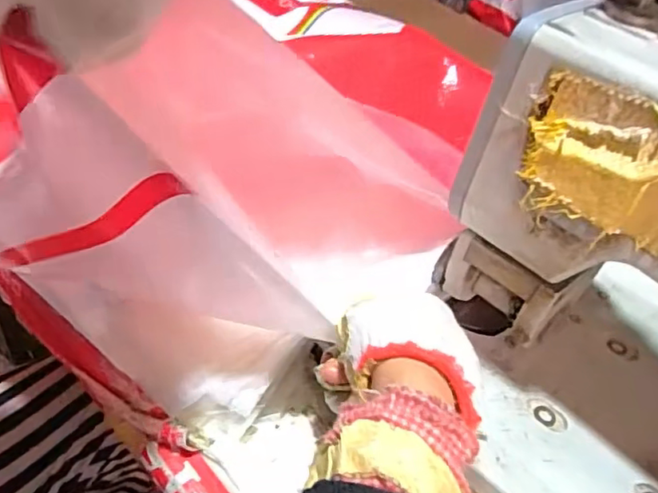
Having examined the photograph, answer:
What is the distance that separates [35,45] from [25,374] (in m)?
0.363

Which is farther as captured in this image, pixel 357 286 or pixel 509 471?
pixel 357 286

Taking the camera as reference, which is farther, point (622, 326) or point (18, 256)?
point (622, 326)

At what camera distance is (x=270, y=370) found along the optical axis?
14.30 inches

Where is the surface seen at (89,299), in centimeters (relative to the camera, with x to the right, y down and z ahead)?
(-17.1, 3.9, 39.1)

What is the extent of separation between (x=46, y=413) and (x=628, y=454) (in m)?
0.454

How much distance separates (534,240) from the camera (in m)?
0.327

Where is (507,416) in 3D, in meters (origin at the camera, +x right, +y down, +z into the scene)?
(0.113, 0.111, 0.359)

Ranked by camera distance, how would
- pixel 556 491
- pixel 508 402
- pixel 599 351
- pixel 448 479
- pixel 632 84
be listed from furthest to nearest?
pixel 599 351 → pixel 508 402 → pixel 556 491 → pixel 632 84 → pixel 448 479

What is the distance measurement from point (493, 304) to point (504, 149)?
136mm

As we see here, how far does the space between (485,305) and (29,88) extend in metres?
0.320

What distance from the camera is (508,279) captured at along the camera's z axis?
14.37 inches

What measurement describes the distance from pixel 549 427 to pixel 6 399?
1.430ft

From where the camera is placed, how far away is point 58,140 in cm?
26.3

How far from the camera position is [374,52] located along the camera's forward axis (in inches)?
20.02

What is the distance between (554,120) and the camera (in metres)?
0.295

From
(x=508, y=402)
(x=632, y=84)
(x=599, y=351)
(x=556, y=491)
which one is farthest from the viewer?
(x=599, y=351)

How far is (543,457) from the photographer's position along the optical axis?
1.120 feet

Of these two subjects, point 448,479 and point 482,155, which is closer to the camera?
point 448,479

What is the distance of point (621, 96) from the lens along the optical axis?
0.904ft

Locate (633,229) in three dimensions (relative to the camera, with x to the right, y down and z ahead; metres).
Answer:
(0.142, -0.005, 0.284)

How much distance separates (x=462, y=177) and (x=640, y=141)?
0.098 meters

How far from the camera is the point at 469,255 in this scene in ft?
1.242
